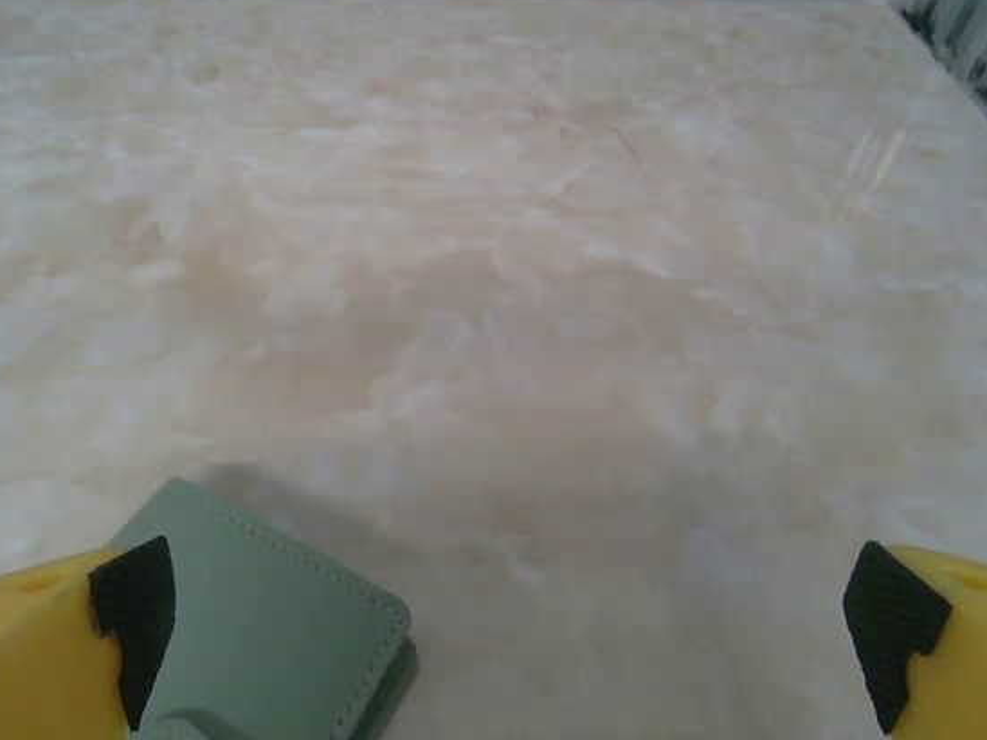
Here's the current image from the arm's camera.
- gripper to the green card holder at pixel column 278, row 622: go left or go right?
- left
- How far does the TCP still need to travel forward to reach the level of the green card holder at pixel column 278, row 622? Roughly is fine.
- 5 cm
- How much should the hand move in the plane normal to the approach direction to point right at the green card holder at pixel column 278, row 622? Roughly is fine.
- left 5 cm; down 6 cm
